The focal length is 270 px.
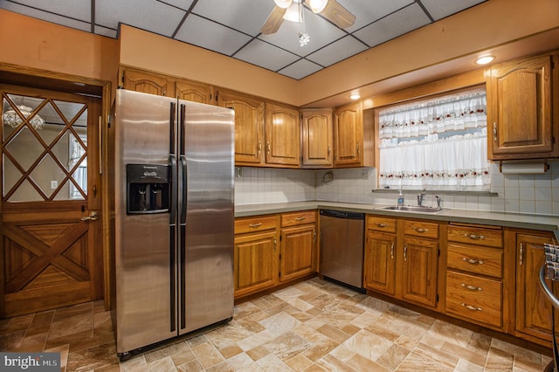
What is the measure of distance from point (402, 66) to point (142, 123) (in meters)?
2.31

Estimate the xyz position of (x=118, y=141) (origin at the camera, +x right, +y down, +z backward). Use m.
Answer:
(-1.09, -0.30, -1.79)

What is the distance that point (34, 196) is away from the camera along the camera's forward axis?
2.53 metres

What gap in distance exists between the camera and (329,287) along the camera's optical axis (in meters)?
3.10

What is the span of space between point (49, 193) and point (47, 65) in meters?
1.17

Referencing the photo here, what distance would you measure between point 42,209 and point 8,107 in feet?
3.16

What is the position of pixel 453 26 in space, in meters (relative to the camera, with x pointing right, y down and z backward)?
(1.43, -1.31, -2.19)

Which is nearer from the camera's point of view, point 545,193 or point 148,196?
point 148,196

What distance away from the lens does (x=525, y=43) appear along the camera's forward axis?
1921mm

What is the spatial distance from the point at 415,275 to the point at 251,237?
1.60m

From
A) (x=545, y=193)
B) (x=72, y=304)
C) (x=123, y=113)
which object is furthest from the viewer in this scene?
(x=72, y=304)

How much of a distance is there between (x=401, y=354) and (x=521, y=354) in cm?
85

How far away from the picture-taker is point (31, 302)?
8.17 feet

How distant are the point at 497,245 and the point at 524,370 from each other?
81 centimetres

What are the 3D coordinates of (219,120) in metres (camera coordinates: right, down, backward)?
(-0.50, -0.54, -2.21)

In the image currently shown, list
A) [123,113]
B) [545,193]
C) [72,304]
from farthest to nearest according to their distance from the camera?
[72,304] → [545,193] → [123,113]

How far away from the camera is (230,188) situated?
2.25 meters

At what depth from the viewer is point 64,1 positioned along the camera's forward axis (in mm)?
2035

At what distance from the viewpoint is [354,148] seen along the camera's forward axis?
3.30 meters

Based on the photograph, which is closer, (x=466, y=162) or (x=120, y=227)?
(x=120, y=227)

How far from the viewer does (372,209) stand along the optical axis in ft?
9.16

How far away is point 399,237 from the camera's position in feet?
8.48

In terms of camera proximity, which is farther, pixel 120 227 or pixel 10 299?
pixel 10 299
